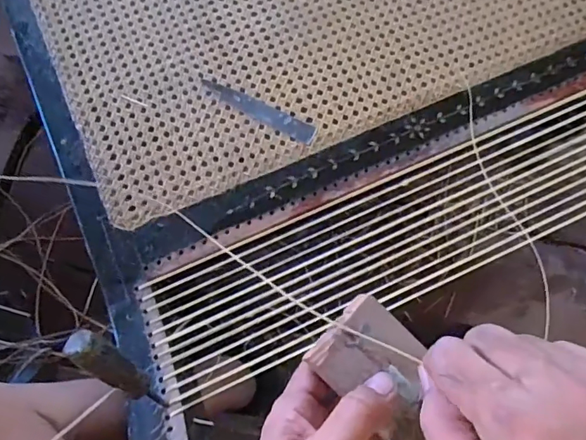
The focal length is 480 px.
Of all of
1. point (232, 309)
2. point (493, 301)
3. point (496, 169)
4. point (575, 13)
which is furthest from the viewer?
point (493, 301)

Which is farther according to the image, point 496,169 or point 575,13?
point 575,13

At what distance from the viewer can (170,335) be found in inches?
18.17

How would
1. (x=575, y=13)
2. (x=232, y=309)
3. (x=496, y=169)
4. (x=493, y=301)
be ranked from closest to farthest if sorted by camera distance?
1. (x=232, y=309)
2. (x=496, y=169)
3. (x=575, y=13)
4. (x=493, y=301)

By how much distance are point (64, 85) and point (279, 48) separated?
0.247m

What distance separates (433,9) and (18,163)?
0.778 meters

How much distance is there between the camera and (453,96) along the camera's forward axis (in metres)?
0.556

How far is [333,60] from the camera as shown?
56.4cm

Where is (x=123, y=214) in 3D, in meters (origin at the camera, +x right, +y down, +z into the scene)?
(-0.176, -0.006, 0.503)

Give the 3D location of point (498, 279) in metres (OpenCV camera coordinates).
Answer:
(0.351, 0.101, 0.827)

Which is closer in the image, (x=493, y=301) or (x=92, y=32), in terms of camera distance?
(x=92, y=32)

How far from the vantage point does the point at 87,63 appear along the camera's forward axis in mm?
556

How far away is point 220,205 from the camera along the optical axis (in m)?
0.512

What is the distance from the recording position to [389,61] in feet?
1.858

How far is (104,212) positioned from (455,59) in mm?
431

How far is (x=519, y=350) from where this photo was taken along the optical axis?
0.730 feet

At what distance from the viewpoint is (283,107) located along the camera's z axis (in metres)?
0.546

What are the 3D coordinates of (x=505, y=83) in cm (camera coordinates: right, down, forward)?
(24.5, -15.7, 55.9)

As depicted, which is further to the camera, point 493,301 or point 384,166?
point 493,301

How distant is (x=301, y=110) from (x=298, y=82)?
3.6cm

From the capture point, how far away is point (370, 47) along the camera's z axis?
572 millimetres

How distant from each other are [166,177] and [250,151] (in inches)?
3.70

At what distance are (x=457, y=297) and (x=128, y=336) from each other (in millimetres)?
576
